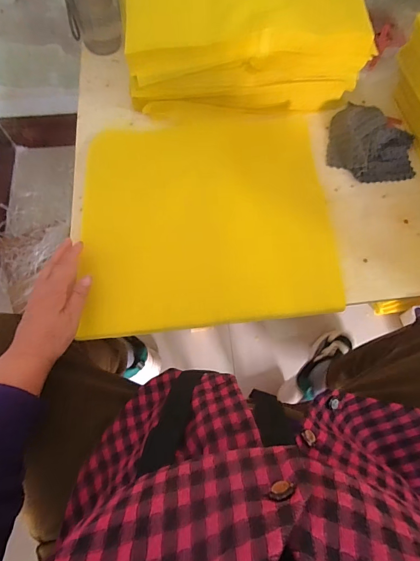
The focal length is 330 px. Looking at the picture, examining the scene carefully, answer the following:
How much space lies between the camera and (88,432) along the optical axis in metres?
0.42

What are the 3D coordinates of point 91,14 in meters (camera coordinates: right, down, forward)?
(-0.212, -0.475, 0.560)

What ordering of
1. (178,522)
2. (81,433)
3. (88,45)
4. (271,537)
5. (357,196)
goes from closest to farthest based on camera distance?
(271,537) → (178,522) → (81,433) → (357,196) → (88,45)

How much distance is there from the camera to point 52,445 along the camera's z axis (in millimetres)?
387

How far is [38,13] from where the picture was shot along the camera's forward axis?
27.42 inches

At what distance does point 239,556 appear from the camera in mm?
164

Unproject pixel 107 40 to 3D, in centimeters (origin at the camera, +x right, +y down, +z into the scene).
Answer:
(-19.6, -45.8, 60.2)

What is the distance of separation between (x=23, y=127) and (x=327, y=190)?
93.0cm

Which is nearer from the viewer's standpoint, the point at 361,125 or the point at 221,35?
the point at 221,35

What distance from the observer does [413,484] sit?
1.198 feet

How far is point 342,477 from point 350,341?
0.64 meters

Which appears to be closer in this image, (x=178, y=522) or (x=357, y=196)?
(x=178, y=522)

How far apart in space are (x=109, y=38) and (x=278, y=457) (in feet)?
2.38

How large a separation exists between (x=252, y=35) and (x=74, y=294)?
1.370 feet

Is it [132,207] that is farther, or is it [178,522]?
[132,207]

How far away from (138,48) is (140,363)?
23.28 inches

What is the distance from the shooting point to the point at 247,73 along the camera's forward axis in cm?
49.0

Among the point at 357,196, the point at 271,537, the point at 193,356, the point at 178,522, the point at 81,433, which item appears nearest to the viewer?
the point at 271,537

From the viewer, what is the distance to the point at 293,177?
0.49 meters

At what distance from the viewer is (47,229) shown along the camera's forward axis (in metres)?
0.92

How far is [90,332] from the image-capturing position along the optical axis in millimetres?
421

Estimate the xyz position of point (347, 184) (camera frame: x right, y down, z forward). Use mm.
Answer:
(225, -158, 523)

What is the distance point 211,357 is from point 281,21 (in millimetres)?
691
